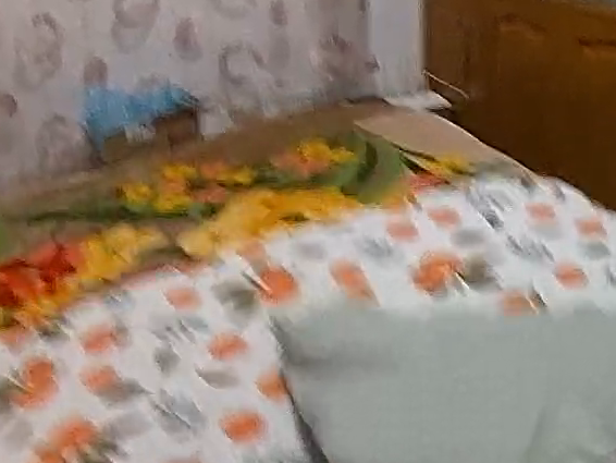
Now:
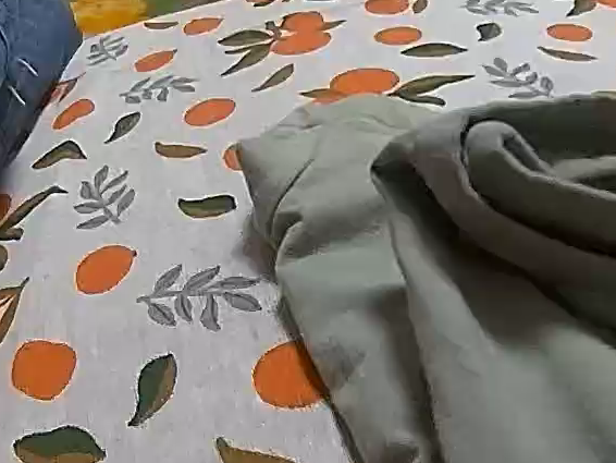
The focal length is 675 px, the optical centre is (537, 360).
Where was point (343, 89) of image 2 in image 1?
[58, 446]
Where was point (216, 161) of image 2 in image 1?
out of view
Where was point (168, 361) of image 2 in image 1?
out of view
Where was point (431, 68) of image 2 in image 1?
[117, 413]
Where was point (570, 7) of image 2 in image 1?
[235, 313]
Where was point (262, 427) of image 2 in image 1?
out of view
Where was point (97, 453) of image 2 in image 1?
out of view
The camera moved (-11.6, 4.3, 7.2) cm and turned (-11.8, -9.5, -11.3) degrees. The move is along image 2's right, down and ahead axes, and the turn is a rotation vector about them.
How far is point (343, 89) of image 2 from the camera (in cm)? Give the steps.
Match in image 1: (58, 446)
Lens distortion: too large to triangulate
Depth ≈ 23.6 cm
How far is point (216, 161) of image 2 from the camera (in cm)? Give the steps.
Match in image 1: out of view, so can't triangulate
Depth ≈ 20.4 cm
